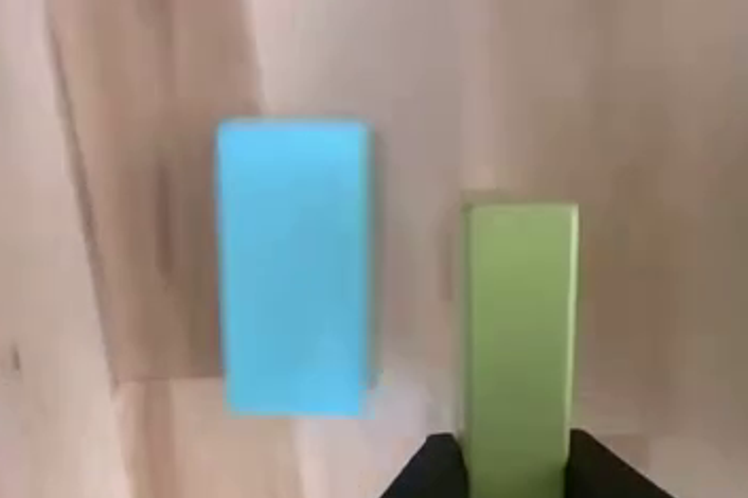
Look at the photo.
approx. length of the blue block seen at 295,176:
6.1 cm
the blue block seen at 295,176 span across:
3.1 cm
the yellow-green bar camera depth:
8.5 cm
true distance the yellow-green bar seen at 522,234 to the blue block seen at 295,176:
6.8 cm
